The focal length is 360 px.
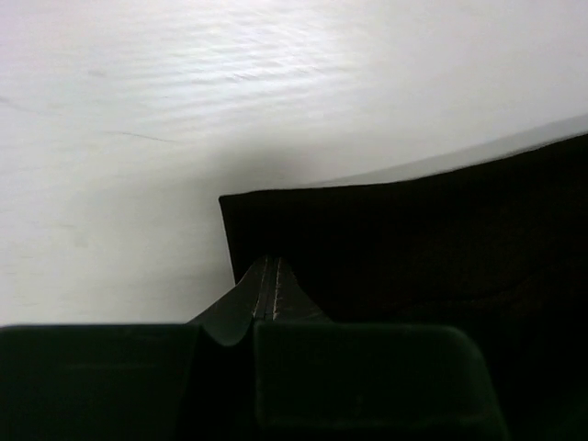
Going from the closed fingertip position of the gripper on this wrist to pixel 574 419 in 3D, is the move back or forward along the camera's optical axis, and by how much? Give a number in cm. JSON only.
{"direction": "forward", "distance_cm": 3.4}

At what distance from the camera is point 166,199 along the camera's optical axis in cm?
14.7

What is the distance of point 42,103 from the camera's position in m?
0.135

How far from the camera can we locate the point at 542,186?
0.517 feet

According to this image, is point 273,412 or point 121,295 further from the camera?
point 121,295

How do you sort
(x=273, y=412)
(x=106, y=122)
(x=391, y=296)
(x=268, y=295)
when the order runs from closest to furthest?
(x=273, y=412)
(x=268, y=295)
(x=106, y=122)
(x=391, y=296)

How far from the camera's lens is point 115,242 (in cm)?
14.9

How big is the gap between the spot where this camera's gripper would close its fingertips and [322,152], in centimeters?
5.0

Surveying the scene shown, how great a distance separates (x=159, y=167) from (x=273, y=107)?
0.051 metres

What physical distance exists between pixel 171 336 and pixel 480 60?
16.3 cm

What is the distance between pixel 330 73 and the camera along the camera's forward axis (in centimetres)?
14.2

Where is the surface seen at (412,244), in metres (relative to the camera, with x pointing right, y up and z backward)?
(0.056, -0.009, -0.159)

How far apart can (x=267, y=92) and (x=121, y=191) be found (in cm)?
7.1

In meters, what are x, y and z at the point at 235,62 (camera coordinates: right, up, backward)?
(-0.020, 0.062, -0.138)

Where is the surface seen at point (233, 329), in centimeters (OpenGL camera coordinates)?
(-1.1, -2.2, -7.4)

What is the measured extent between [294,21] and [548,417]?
226 mm

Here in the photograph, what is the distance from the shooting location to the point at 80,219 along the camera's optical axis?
0.146 m

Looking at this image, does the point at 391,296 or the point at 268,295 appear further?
the point at 391,296

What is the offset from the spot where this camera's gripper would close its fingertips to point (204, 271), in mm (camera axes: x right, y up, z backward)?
(-30, -4, -6)

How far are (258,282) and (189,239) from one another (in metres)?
0.055

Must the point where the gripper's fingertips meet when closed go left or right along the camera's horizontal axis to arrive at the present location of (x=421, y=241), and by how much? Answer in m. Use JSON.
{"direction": "right", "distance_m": 0.065}

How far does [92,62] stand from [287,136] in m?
0.078

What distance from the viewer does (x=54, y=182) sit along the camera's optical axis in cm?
14.2

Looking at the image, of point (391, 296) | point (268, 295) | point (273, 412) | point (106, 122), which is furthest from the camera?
point (391, 296)

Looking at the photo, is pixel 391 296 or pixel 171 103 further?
pixel 391 296

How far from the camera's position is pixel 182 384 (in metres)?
0.035

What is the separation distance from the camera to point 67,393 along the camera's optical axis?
0.100ft
